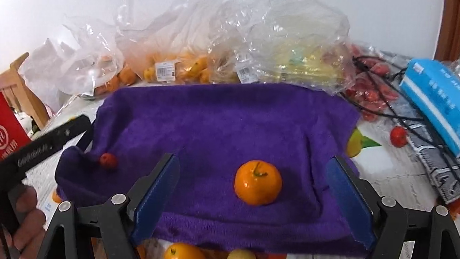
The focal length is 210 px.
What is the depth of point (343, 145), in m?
0.229
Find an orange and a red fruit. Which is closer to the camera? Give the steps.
Orange: pixel (257, 183), depth ≈ 16.9 cm
Red fruit: pixel (399, 138), depth ≈ 21.9 cm
Depths: 16.9 < 21.9
Closer to the camera: orange
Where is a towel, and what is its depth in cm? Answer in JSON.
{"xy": [215, 127], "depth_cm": 27.8}
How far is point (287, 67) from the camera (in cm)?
28.1
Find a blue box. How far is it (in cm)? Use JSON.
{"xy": [429, 84], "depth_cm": 21.8}
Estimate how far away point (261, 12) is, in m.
0.169
